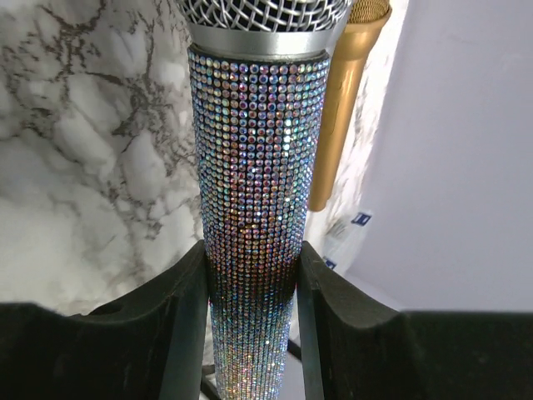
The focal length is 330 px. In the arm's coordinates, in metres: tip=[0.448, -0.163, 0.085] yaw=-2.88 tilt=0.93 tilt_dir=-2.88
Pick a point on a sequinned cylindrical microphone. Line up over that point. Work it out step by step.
Sequinned cylindrical microphone: at (260, 58)
Where the gripper would land: (157, 183)
Offset right in the picture ≈ -0.002 m
Offset up in the picture ≈ 0.090 m
Picture right, in the arm's axes = (cos(yaw), sin(yaw)) = (cos(-2.88), sin(-2.88)) = (-0.966, -0.259)
Picture up, in the arm's axes = (-sin(yaw), cos(yaw)) = (0.259, -0.966)
Move = offset right × picture right + offset up × picture up = -0.002 × (-0.966, -0.259) + 0.090 × (0.259, -0.966) = (0.025, -0.086) m
New position = tip + move = (0.448, -0.163) + (0.025, -0.086) = (0.473, -0.249) m
Distance to move = √(0.025² + (-0.086)²) = 0.090 m
Already lined up (within 0.02 m)? 0.090 ≥ 0.02, so no
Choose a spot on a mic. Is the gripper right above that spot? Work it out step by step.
Mic: at (369, 14)
Where the gripper would land: (157, 183)
Offset right in the picture ≈ 0.128 m
Offset up in the picture ≈ 0.057 m
Picture right, in the arm's axes = (cos(yaw), sin(yaw)) = (cos(-2.88), sin(-2.88)) = (-0.966, -0.259)
Picture up, in the arm's axes = (-sin(yaw), cos(yaw)) = (0.259, -0.966)
Move = offset right × picture right + offset up × picture up = 0.128 × (-0.966, -0.259) + 0.057 × (0.259, -0.966) = (-0.109, -0.088) m
New position = tip + move = (0.448, -0.163) + (-0.109, -0.088) = (0.339, -0.251) m
Distance to move = √((-0.109)² + (-0.088)²) = 0.140 m
Lined up (within 0.02 m)? 0.140 ≥ 0.02, so no
